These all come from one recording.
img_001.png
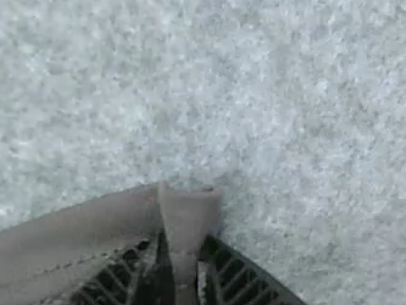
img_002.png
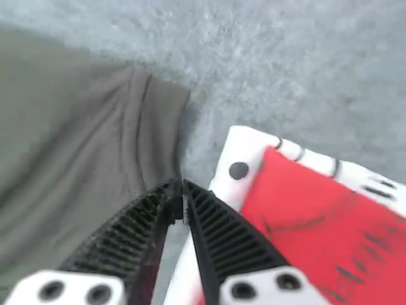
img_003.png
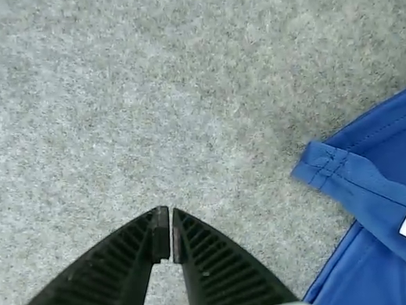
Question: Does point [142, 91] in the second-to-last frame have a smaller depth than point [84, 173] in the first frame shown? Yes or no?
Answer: no

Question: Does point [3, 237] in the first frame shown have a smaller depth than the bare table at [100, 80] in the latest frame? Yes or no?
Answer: yes

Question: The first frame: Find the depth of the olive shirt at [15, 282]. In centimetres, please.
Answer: 11.9

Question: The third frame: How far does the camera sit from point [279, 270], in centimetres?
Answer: 23.1

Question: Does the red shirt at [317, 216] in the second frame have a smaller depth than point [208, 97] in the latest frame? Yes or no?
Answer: yes

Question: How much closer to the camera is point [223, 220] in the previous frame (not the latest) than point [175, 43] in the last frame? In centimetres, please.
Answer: 8.9

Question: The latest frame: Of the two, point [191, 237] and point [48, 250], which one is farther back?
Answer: point [48, 250]

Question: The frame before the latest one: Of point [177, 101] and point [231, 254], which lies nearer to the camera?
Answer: point [231, 254]

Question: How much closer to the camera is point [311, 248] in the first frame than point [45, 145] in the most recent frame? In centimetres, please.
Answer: 8.5

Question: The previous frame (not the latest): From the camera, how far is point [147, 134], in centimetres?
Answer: 15.2

